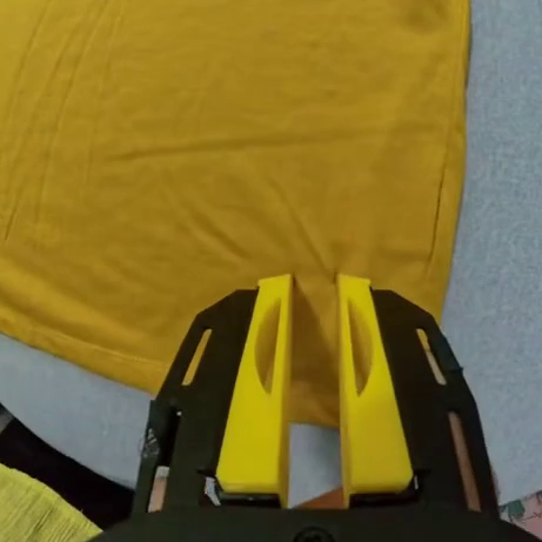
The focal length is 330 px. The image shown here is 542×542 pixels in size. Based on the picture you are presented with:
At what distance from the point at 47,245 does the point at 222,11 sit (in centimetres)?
19.4

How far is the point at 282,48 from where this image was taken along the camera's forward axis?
0.530 feet

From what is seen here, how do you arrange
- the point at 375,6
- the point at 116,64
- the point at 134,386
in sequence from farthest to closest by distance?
1. the point at 134,386
2. the point at 116,64
3. the point at 375,6

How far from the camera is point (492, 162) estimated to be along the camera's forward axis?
0.505 feet

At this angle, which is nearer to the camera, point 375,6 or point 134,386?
point 375,6

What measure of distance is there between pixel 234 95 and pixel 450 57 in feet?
0.403

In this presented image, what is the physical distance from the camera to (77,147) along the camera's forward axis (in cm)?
19.7

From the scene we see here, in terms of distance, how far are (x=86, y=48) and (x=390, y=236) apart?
0.785 ft

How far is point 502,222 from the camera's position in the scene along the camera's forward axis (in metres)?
0.159

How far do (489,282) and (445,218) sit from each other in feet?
0.169

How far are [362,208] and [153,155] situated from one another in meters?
0.127

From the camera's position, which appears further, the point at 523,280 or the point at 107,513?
the point at 107,513

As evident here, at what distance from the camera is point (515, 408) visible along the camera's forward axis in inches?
6.96

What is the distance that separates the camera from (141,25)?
174 mm

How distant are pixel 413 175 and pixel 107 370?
242 mm

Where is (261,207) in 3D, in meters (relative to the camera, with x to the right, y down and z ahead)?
(-0.006, -0.035, 0.181)

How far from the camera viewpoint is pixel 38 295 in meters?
0.225

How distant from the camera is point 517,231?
158 millimetres

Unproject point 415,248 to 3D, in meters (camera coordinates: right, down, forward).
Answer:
(0.078, -0.013, 0.166)

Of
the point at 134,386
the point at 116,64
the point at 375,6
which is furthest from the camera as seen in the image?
the point at 134,386

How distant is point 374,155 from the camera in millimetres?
163

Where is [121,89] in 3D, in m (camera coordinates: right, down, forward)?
(-0.098, -0.115, 0.184)

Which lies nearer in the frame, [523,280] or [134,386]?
[523,280]
